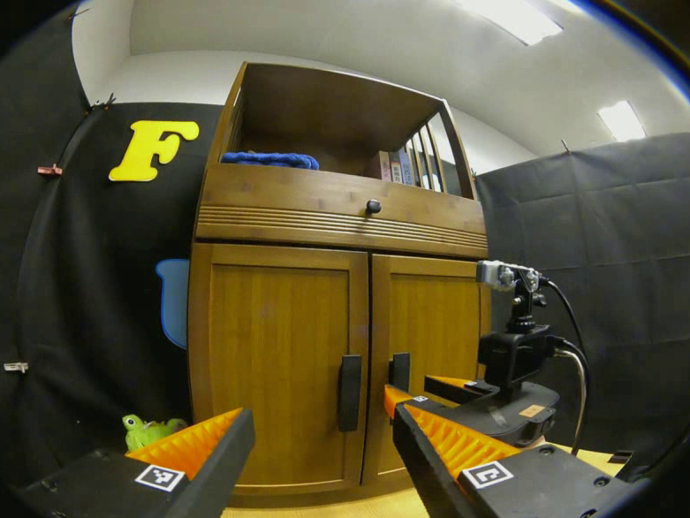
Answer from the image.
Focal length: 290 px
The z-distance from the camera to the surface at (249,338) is 40 centimetres.
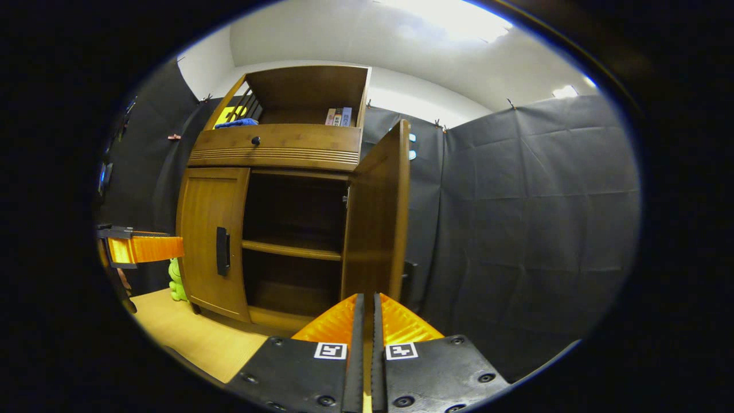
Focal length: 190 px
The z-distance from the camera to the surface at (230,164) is 39 centimetres.
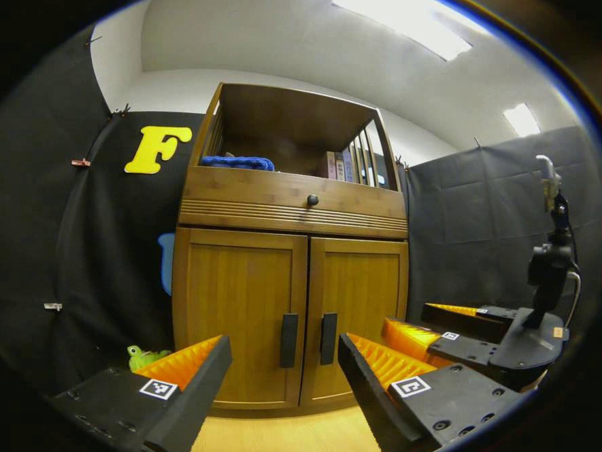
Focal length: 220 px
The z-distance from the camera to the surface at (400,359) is 9 centimetres.
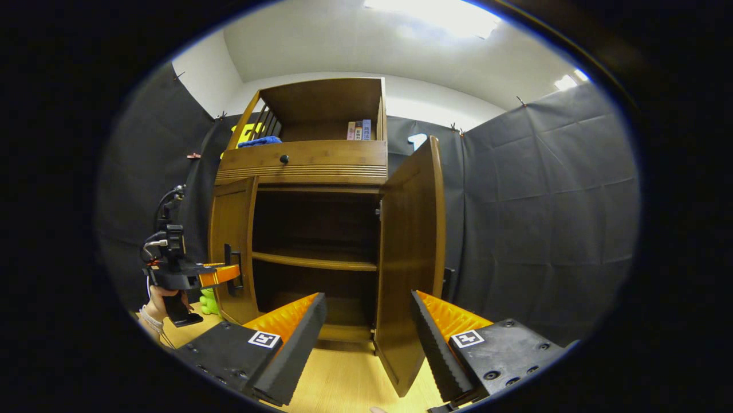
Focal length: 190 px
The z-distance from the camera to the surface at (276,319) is 9 centimetres.
